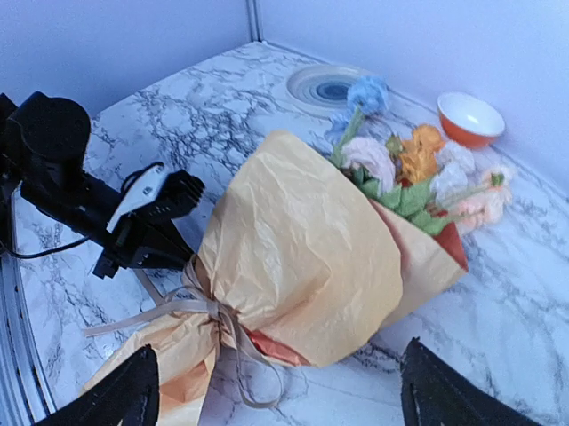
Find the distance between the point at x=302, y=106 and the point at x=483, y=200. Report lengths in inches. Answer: 12.5 in
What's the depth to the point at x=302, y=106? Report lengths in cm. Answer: 49.2 cm
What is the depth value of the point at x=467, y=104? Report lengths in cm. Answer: 43.1 cm
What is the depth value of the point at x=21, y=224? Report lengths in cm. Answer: 39.7 cm
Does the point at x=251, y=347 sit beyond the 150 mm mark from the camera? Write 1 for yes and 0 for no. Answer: 1
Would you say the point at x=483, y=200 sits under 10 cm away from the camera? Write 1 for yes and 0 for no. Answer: 0
